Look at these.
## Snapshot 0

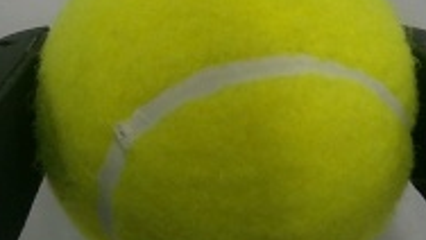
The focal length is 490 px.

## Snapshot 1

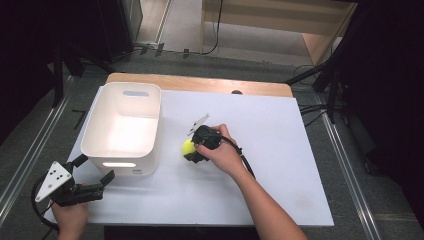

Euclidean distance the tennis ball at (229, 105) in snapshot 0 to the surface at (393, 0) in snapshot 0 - 85 mm.
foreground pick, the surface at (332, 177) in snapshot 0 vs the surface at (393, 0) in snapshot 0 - The surface at (332, 177) in snapshot 0.
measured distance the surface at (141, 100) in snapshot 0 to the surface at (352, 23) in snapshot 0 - 34 mm.
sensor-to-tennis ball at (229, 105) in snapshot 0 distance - 68 mm.
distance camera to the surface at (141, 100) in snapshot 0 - 69 mm.
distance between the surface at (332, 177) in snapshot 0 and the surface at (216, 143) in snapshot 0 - 18 mm.
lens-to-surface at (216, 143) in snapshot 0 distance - 69 mm.
